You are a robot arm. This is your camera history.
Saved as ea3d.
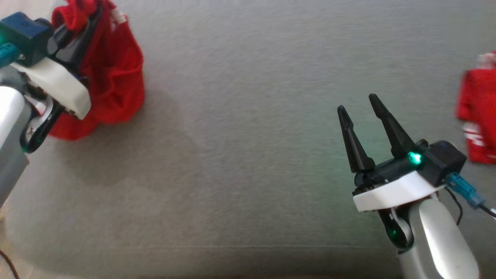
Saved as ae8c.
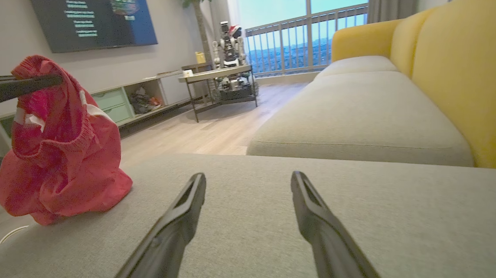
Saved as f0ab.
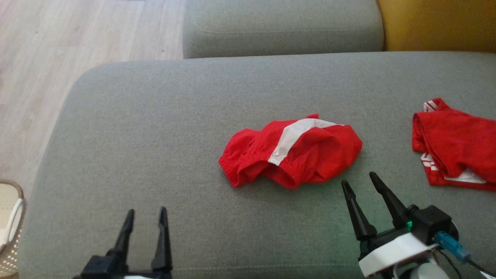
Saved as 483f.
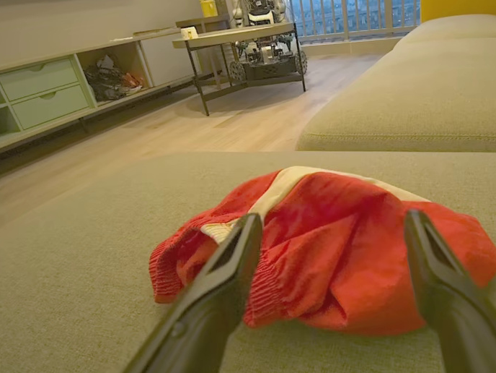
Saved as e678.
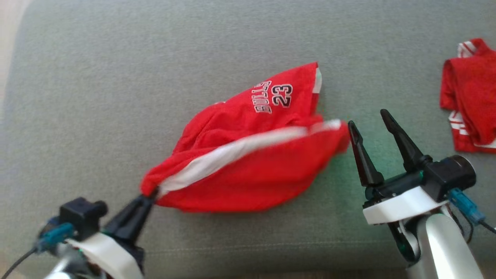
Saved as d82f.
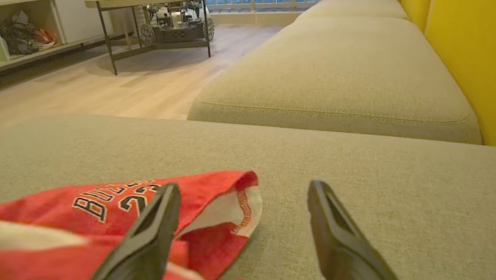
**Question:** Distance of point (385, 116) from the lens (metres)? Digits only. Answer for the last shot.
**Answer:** 0.57

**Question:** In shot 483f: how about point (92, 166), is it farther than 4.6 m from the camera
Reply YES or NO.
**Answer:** NO

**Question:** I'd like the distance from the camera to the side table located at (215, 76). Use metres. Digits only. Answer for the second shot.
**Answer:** 2.13

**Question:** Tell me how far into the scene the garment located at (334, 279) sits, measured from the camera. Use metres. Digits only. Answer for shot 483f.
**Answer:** 0.21

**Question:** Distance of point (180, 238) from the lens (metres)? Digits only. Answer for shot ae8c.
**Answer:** 0.07

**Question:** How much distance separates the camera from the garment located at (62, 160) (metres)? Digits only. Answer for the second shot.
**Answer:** 0.30

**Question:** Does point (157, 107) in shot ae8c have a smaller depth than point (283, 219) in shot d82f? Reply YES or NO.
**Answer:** NO

